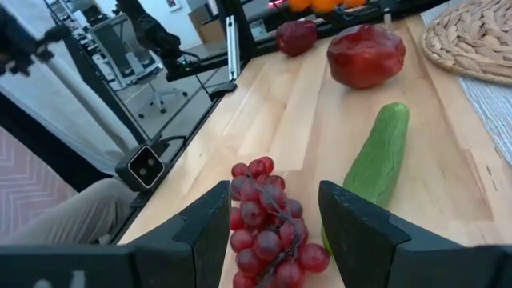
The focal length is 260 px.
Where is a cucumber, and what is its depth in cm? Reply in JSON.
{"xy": [372, 156], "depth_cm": 20.6}
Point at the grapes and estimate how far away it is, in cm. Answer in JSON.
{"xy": [268, 226], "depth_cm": 19.4}
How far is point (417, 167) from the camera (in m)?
0.219
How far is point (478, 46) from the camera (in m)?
0.305
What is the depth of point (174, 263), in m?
0.047
